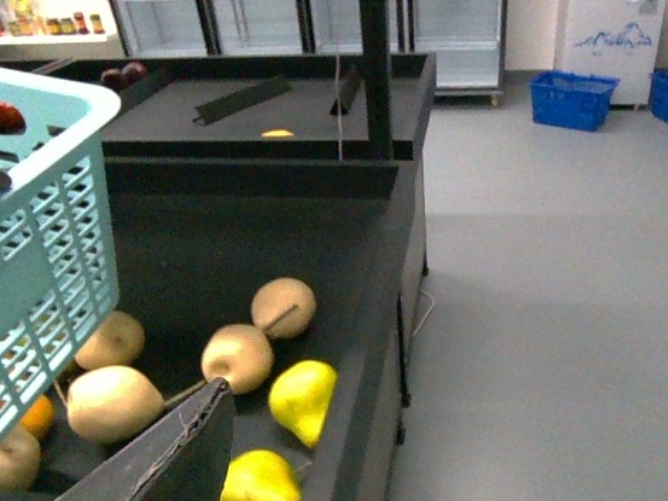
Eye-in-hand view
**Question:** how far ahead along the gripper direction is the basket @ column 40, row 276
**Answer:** 24.9 cm

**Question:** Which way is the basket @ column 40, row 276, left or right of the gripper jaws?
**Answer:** left

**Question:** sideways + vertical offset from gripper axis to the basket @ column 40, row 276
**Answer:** left by 26.3 cm, down by 12.0 cm

